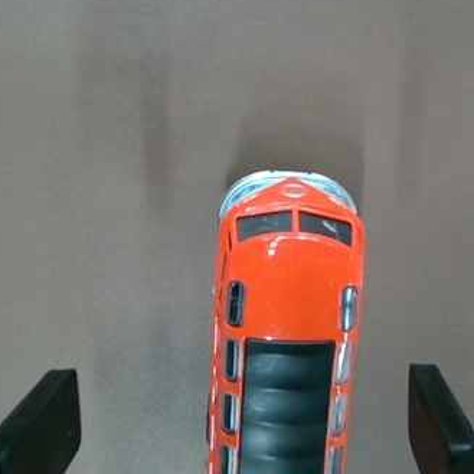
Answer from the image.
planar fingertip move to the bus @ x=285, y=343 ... Right by 11 mm, up by 12 mm.
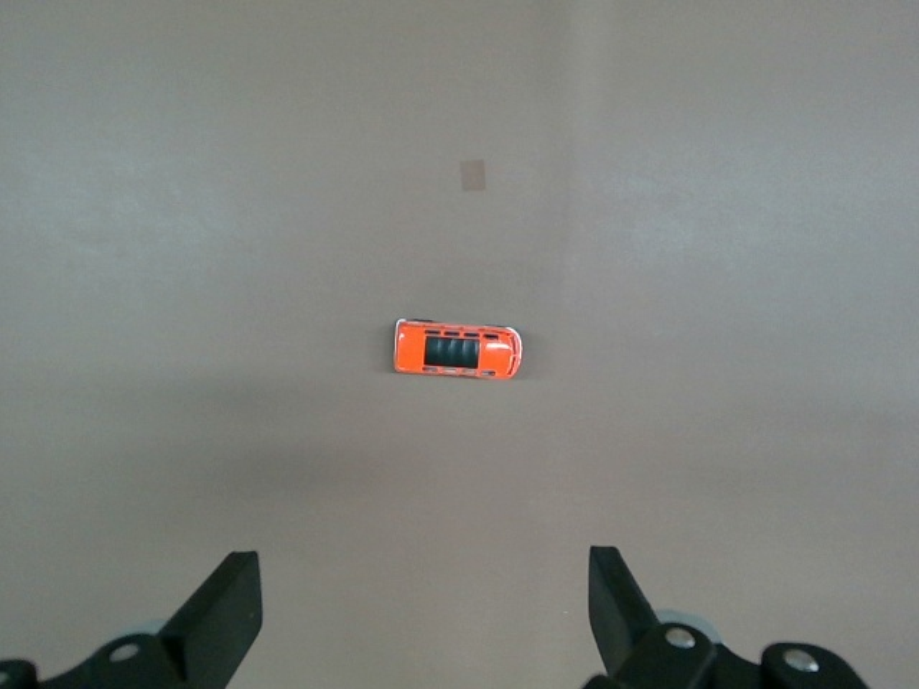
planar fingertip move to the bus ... Right by 4 mm, up by 33 mm.
